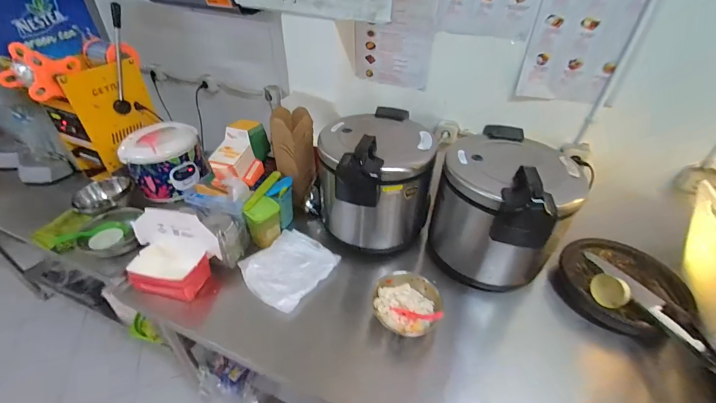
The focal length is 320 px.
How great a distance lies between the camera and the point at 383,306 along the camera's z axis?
88.3cm

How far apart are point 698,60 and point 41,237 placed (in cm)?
185.5

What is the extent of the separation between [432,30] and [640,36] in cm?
57.7

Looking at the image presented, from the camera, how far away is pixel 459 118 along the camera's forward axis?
1.244 metres

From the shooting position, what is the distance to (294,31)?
3.746 ft

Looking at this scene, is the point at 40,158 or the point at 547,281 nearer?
the point at 547,281

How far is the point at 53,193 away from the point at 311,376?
1312 mm

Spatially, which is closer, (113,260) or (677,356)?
(677,356)

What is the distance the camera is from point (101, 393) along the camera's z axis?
1.414 m

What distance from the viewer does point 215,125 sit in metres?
1.744

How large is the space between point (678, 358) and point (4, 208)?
2533 millimetres

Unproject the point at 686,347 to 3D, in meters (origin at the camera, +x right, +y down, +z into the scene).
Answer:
(0.805, 0.357, 0.795)

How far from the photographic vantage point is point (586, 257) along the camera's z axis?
105.3 centimetres

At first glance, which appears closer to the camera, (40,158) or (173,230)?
(173,230)

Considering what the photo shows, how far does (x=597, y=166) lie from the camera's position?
50.04 inches

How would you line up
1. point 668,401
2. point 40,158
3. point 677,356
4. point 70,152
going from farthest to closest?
point 40,158 → point 70,152 → point 668,401 → point 677,356

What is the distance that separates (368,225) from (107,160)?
1006 mm

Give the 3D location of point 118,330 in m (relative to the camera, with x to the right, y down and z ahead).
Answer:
(-1.155, 0.620, 1.561)

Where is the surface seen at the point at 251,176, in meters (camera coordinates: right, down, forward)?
(-0.382, -0.089, 1.157)

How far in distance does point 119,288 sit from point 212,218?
0.334 meters

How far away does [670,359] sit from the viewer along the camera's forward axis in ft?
2.788

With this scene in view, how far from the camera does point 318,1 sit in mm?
1040

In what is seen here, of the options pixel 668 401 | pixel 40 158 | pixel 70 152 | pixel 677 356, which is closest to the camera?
pixel 677 356
